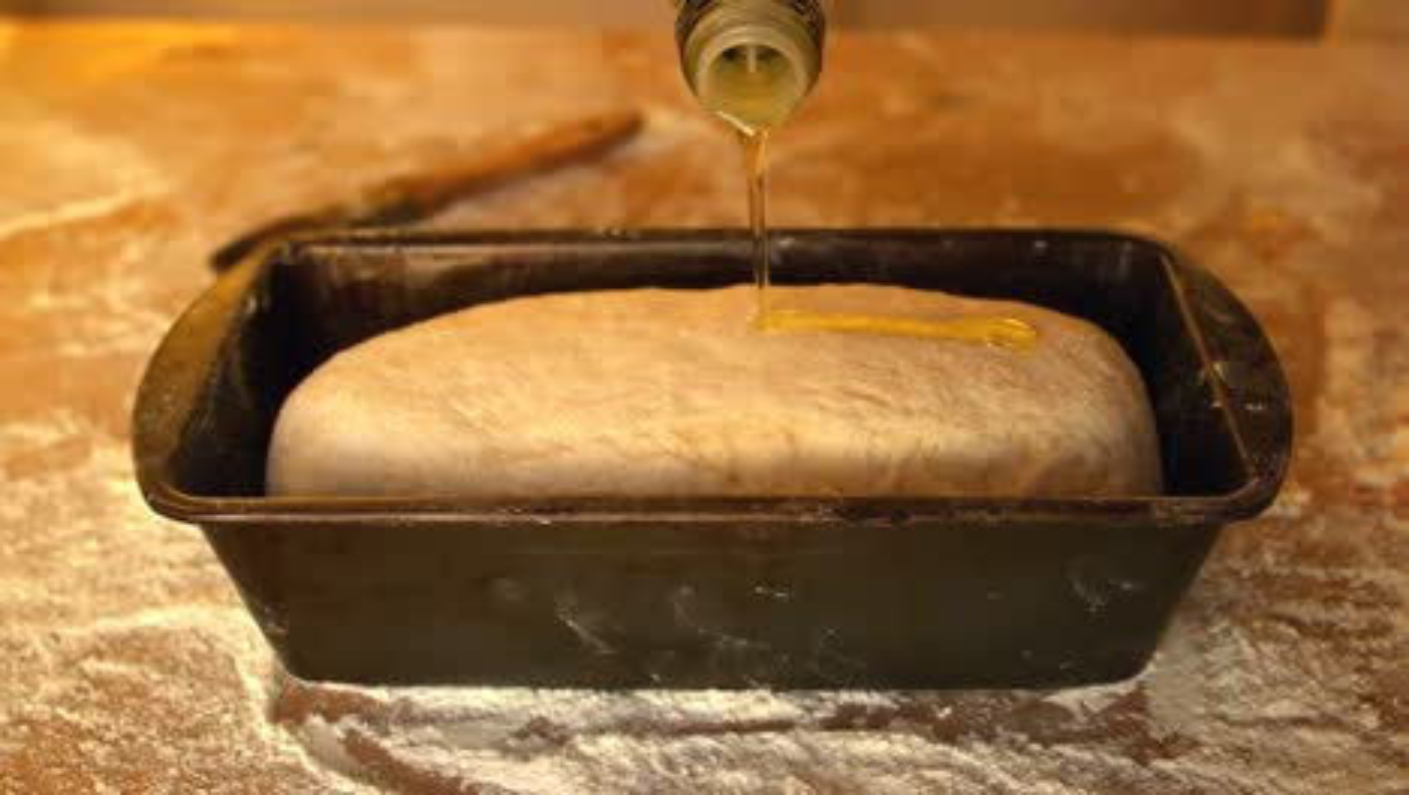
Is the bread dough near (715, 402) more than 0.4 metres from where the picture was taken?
Yes.
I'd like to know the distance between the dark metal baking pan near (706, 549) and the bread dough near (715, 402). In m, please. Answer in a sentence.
The dark metal baking pan near (706, 549) and the bread dough near (715, 402) are 0.056 metres apart.
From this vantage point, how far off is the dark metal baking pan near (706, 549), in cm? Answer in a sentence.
Seen from the camera, the dark metal baking pan near (706, 549) lies at a depth of 49.4 centimetres.
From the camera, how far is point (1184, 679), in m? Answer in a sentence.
In this image, the depth of point (1184, 679) is roughly 0.542 metres.
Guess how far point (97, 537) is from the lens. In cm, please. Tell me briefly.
The z-distance from the camera to point (97, 537) is 59.8 centimetres.
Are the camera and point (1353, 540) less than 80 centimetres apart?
Yes.
